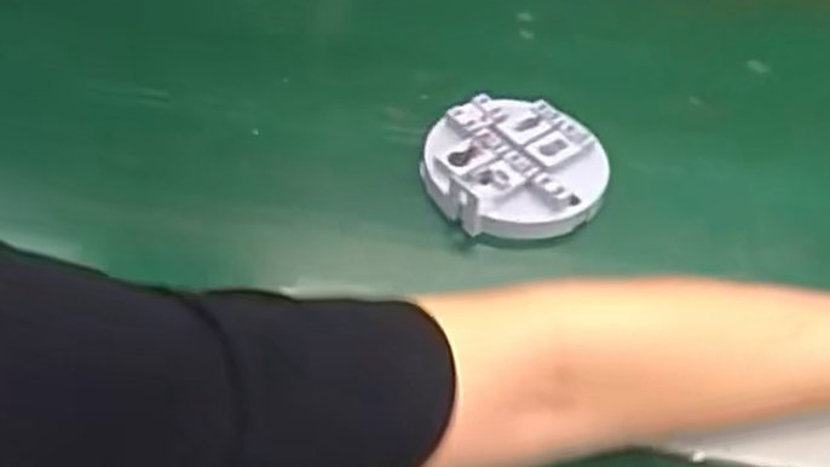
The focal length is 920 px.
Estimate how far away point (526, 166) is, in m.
0.508
